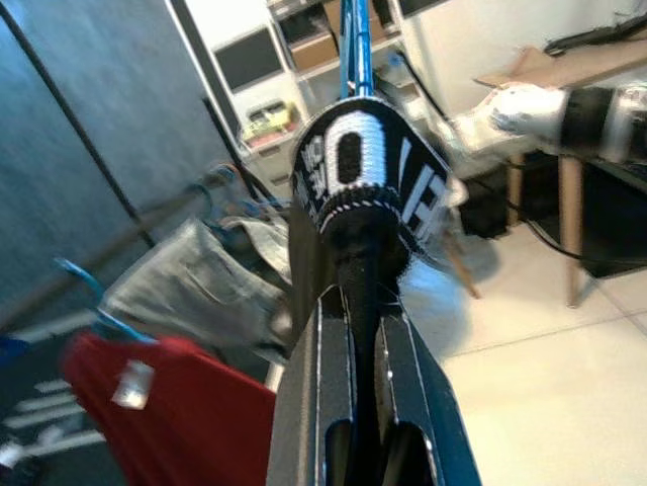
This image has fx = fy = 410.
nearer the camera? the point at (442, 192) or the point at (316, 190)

point at (316, 190)

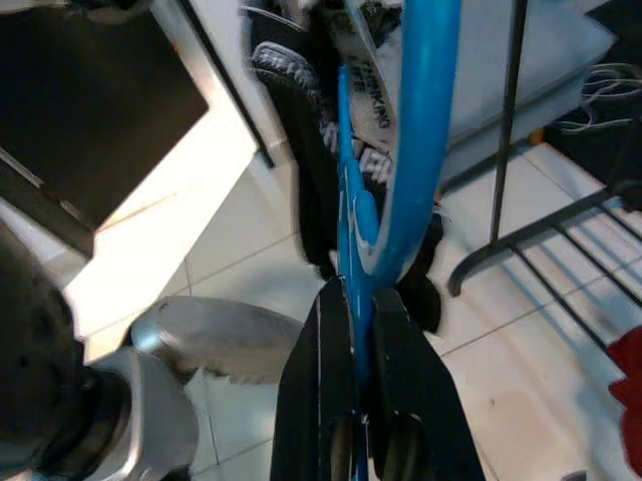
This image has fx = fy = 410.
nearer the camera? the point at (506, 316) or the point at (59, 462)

point at (59, 462)

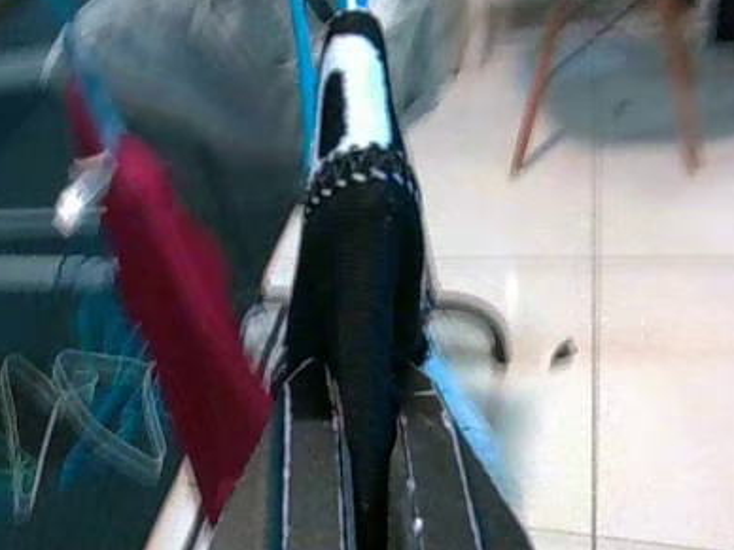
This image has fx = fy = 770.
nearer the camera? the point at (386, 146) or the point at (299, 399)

point at (299, 399)

